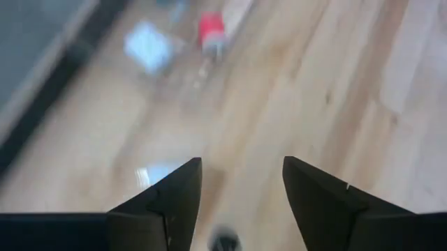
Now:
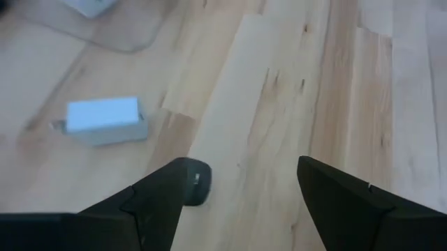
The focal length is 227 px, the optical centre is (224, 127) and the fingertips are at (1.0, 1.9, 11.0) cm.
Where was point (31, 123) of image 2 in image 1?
[115, 165]
